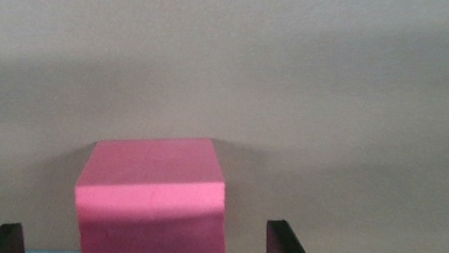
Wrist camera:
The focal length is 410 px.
planar gripper move to the pink foam cube at <151, 225> = 0.2 cm right, then 0.0 cm up
